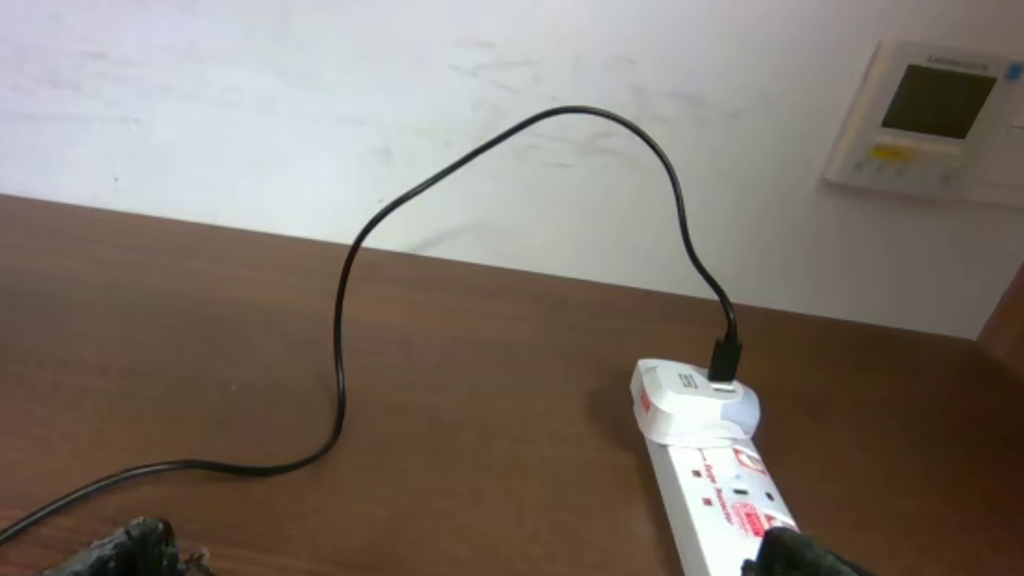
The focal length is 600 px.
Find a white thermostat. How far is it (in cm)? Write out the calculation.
Pixel: (924, 113)
Endpoints: (911, 194), (937, 48)
Size in the image = √((937 − 911)² + (194 − 48)²) = 148 px
Real size ≈ 12.6 cm
Distance = focal length × real size / size in the image = 600 × 12.6 / 148 = 51.1 cm
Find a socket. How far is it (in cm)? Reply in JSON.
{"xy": [719, 484], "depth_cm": 33.6}
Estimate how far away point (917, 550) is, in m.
0.354
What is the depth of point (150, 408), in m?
0.363
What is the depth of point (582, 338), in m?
0.523
